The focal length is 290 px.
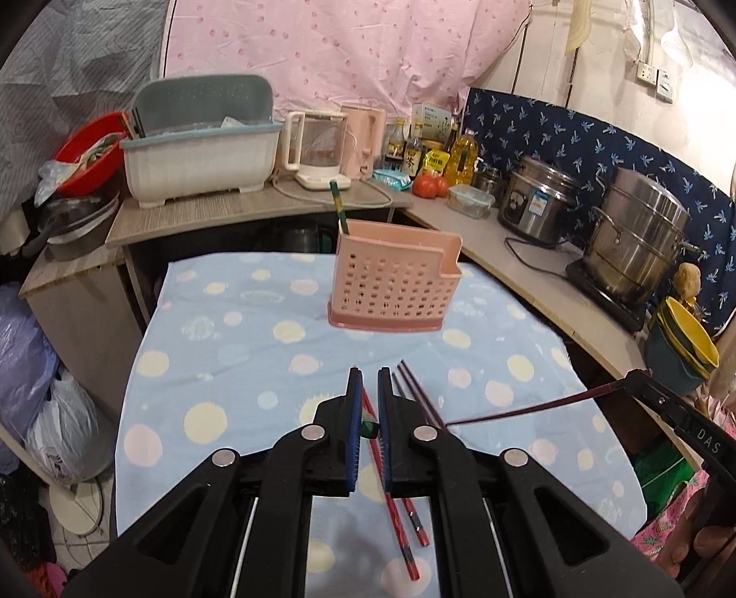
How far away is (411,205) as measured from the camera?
818 mm

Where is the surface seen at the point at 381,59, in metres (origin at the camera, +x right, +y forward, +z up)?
(0.046, 0.813, 0.886)

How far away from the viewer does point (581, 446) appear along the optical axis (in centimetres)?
30.2

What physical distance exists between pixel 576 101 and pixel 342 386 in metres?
1.352

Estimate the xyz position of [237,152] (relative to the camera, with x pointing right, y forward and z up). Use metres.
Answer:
(-0.298, 0.561, 0.335)

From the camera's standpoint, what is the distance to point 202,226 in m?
0.519

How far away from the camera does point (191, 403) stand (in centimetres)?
27.6

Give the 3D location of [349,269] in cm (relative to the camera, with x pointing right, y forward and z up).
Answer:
(-2.4, 38.1, 3.8)

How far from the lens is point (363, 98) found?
90.2 centimetres

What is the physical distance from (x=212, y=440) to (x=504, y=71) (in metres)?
1.644

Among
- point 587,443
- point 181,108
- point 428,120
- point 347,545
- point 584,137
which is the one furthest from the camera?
point 428,120

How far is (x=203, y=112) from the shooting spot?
1.971 feet

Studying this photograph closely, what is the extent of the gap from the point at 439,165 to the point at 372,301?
2.821ft

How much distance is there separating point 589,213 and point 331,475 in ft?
3.967

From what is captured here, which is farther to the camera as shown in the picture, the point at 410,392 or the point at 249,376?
the point at 410,392

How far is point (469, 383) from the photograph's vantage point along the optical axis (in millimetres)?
381

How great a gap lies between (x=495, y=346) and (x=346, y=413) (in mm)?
426

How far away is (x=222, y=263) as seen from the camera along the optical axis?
1.674 ft

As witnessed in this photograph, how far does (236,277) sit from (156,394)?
26.5 cm

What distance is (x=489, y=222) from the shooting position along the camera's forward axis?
0.902m

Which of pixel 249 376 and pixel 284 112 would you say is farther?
pixel 284 112

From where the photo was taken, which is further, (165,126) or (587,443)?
(165,126)

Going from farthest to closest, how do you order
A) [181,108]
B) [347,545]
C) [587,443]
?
[181,108]
[587,443]
[347,545]
